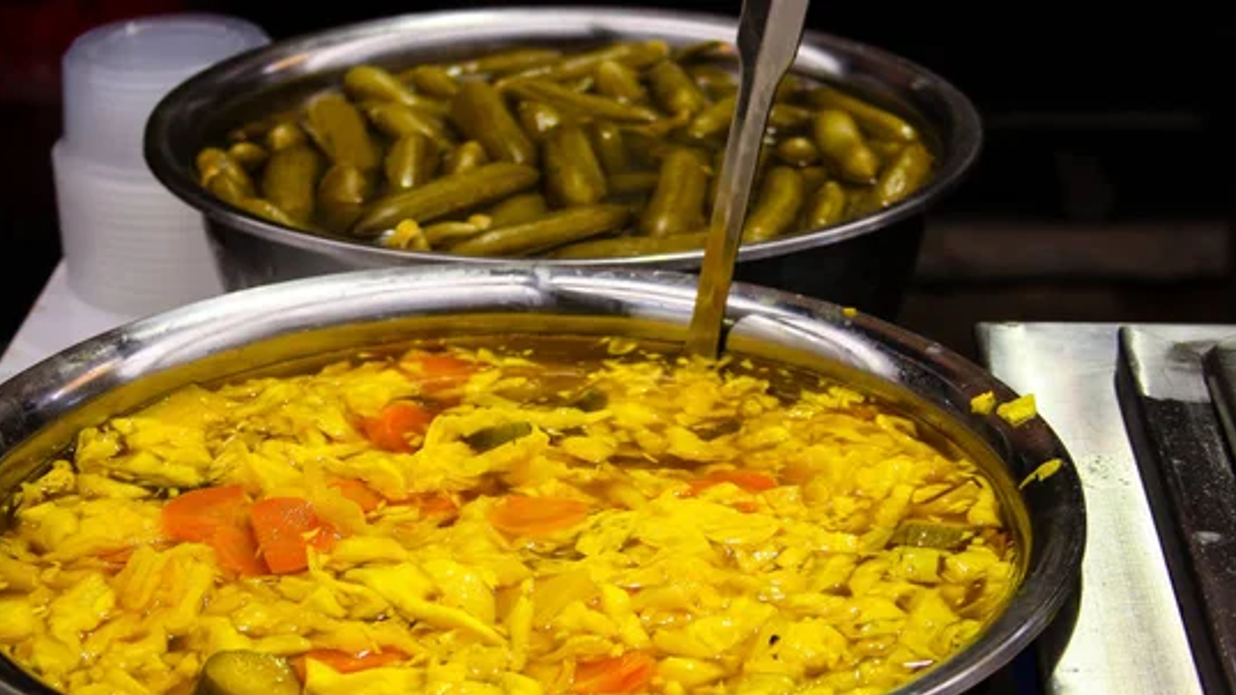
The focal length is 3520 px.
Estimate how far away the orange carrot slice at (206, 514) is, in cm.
130.7
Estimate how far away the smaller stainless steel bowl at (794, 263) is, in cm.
163.6
